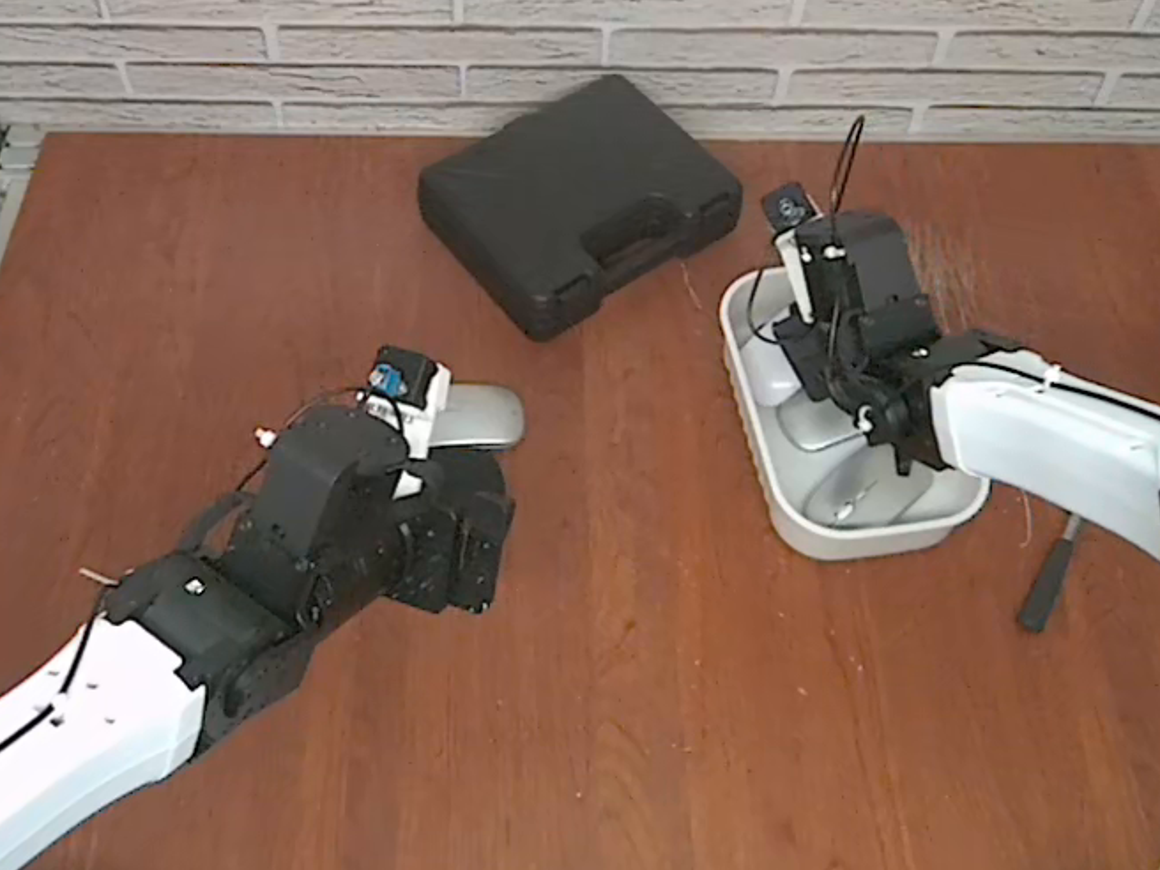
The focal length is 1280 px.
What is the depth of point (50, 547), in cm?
96.2
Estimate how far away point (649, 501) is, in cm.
99.6
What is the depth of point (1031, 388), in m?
0.657
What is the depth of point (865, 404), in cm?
73.6
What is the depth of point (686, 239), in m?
1.115
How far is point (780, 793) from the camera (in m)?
0.859
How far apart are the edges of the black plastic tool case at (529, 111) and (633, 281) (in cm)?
19.5
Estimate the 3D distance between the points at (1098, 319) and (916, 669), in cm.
38.2
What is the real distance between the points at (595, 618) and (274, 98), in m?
0.597
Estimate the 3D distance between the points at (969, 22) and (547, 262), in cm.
45.2
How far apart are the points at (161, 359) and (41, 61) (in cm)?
33.7
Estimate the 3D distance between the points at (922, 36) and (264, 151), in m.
0.627
